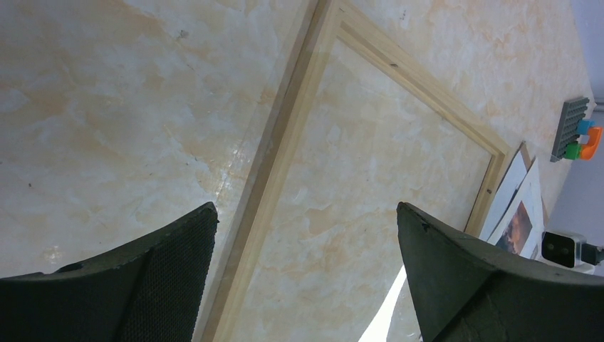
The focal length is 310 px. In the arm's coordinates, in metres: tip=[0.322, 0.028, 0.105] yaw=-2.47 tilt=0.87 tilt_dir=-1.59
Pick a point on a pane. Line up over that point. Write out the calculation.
Pane: pixel (382, 154)
Going straight down, the gripper lands at: (231, 173)
Gap right in the image ≈ 0.164 m
Gap up in the image ≈ -0.005 m (as if seen from straight overhead; perspective puts the point's pixel above the landing spot)
Image right, in the arm's axes = (cos(yaw), sin(yaw)) = (cos(-2.47), sin(-2.47)) = (-0.783, -0.622)
Image up, in the arm's axes = (-sin(yaw), cos(yaw)) = (0.622, -0.783)
Move = gap right * image right + gap up * image up = 0.164 * (-0.783, -0.622) + (-0.005) * (0.622, -0.783) = (-0.132, -0.098) m
Target = tip + move = (0.322, 0.028) + (-0.132, -0.098) = (0.190, -0.070) m
Distance to move = sqrt((-0.132)^2 + (-0.098)^2) = 0.164 m
Lined up already (within 0.02 m)? 0.164 >= 0.02, so no
